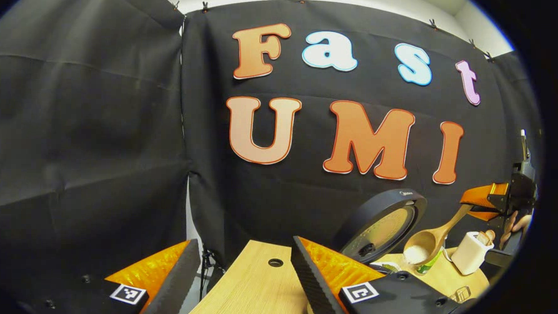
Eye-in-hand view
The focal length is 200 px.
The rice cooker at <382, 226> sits 37.4 cm from the camera.
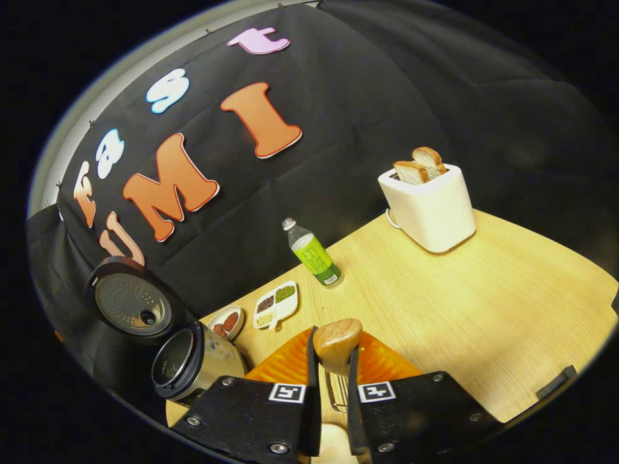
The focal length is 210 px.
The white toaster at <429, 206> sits 29.5 cm from the camera.
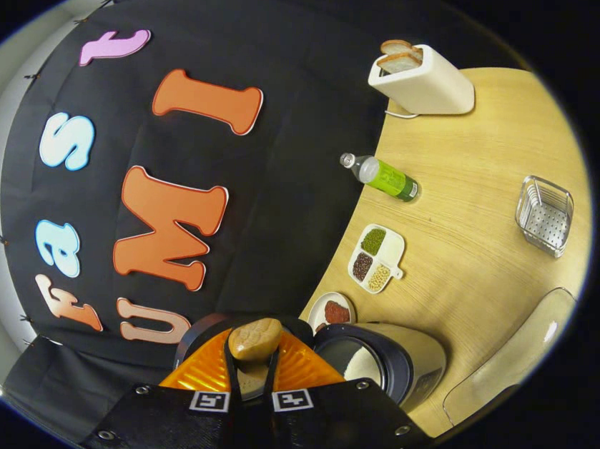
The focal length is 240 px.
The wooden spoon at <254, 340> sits 10.2 cm from the camera.
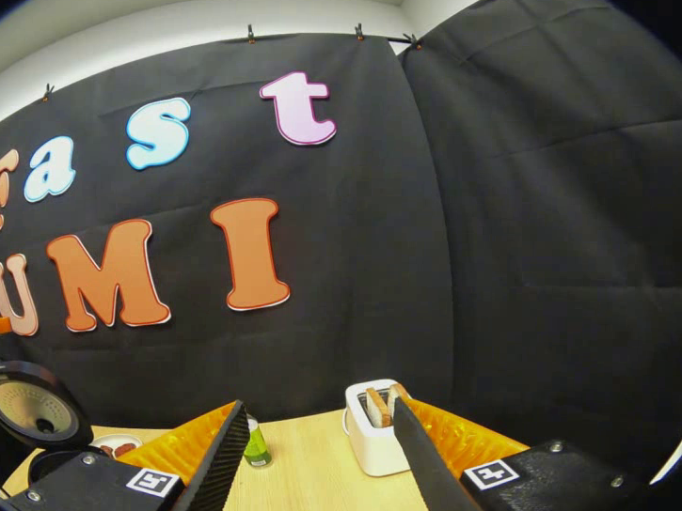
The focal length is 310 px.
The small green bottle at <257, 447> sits 48.4 cm from the camera.
